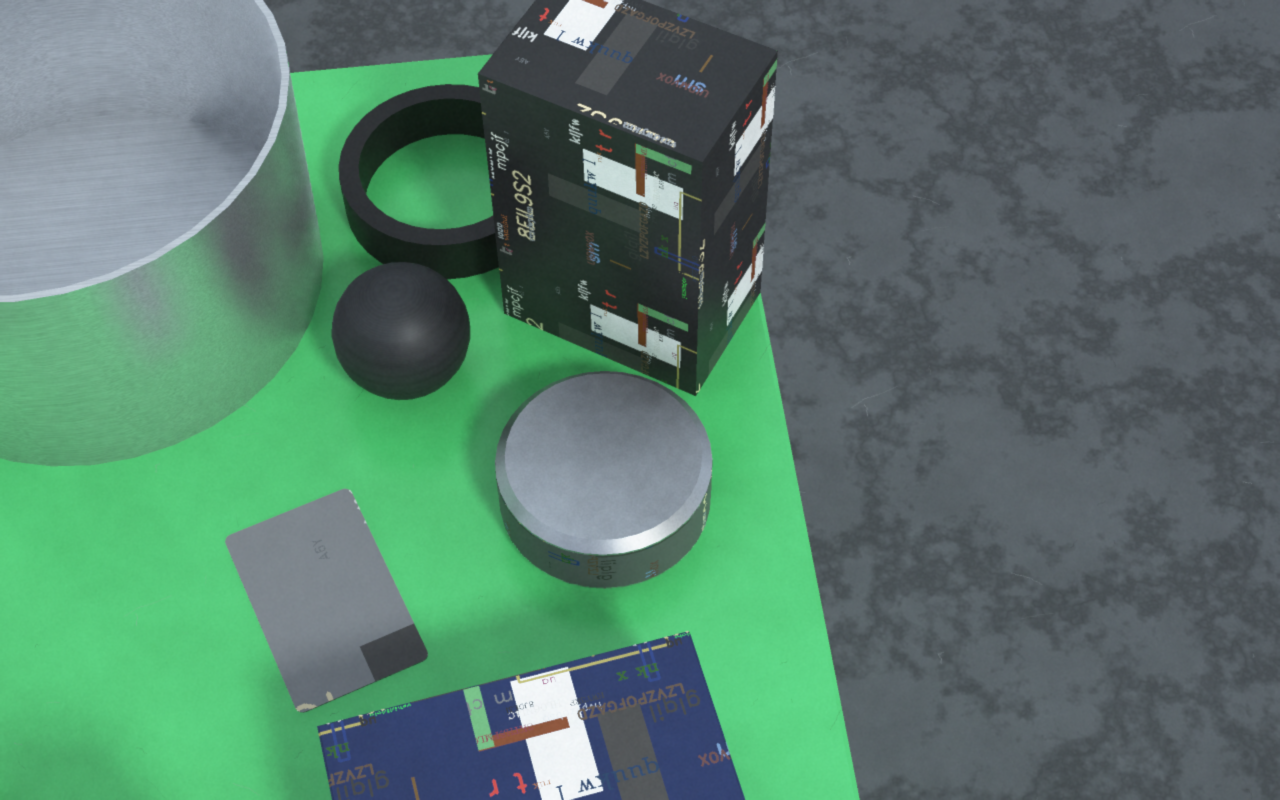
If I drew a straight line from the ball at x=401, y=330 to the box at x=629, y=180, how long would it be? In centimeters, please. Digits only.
11.7

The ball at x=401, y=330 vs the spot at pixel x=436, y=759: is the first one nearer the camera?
no

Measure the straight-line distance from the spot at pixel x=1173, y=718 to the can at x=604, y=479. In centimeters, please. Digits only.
84.6

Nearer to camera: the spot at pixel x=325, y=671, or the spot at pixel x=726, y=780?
spot at pixel x=726, y=780

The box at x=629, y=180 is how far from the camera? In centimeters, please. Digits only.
71.7

